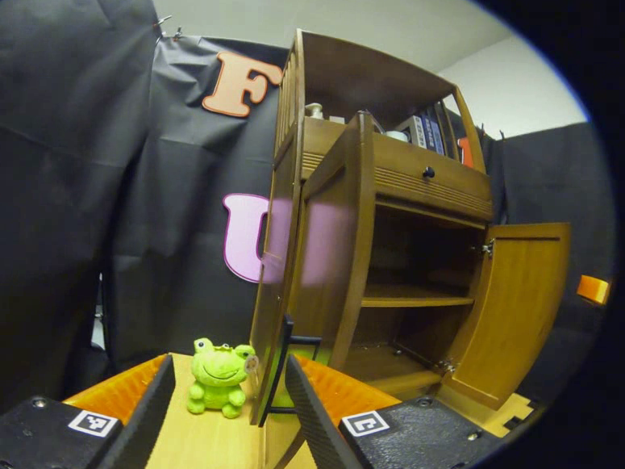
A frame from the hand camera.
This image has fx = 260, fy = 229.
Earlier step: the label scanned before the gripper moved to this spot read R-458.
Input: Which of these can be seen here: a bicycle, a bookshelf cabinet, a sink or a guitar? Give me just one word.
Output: Cabinet
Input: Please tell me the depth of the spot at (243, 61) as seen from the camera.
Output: Around 749mm.
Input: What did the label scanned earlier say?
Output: The label scanned earlier read R-458.
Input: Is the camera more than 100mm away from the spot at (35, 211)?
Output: Yes.
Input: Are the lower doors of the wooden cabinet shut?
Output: No, they're open.
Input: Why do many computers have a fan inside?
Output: A fan moves air through the computer to keep its parts from overheating.
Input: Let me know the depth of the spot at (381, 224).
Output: Around 851mm.
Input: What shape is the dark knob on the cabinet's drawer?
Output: Round
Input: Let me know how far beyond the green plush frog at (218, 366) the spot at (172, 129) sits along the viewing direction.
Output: Around 180mm.
